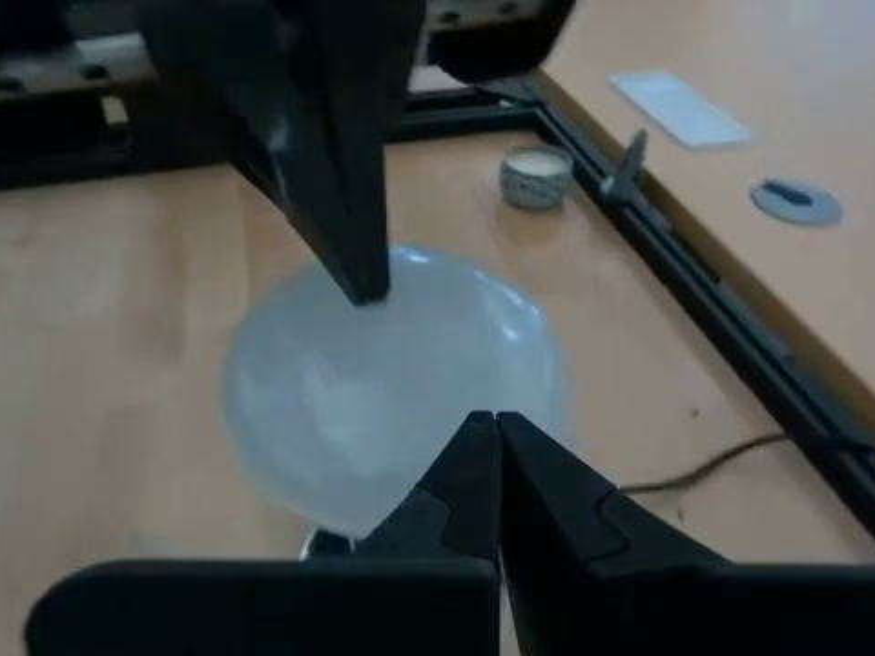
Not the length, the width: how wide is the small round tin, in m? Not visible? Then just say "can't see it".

0.06

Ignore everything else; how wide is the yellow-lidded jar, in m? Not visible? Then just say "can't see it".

can't see it

